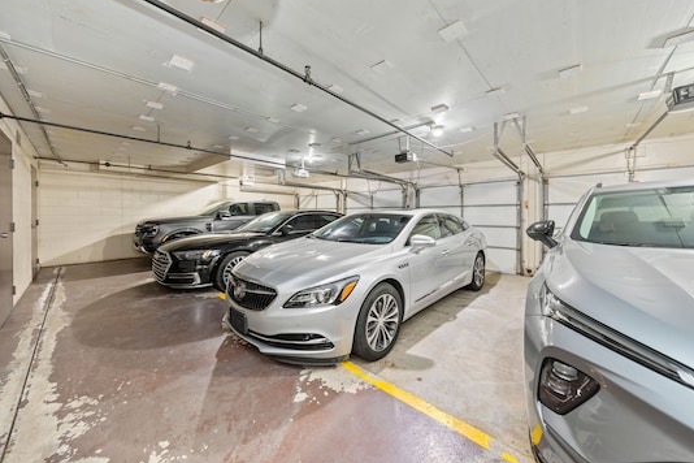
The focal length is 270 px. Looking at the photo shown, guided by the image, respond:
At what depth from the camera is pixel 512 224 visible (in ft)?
23.9

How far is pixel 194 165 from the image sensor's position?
8.29 metres

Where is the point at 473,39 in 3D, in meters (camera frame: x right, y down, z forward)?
(1.21, -1.84, 2.55)

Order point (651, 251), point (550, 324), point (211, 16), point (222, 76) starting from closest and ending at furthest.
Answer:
point (550, 324)
point (651, 251)
point (211, 16)
point (222, 76)

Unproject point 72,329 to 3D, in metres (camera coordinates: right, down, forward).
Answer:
(-3.20, 1.13, 3.14)

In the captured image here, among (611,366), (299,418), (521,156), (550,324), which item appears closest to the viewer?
(611,366)

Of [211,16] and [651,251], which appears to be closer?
[651,251]

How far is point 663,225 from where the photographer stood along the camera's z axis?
1.77 m

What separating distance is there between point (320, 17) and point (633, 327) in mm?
2770

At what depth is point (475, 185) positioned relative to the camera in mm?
7912

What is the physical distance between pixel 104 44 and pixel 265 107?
188 centimetres

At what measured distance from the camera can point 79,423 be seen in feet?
5.86

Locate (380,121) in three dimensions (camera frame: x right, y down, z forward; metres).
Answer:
(0.57, -1.92, 4.65)

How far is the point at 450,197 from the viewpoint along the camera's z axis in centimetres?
840

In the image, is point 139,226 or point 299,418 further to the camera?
point 139,226

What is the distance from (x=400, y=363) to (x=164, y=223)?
24.6 ft

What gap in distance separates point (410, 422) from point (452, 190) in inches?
297

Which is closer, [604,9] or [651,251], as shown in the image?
[651,251]

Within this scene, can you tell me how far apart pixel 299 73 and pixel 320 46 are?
0.48 meters

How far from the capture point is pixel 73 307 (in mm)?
3878

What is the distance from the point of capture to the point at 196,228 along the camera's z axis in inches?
299

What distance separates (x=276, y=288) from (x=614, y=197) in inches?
109

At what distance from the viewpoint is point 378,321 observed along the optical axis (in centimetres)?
253
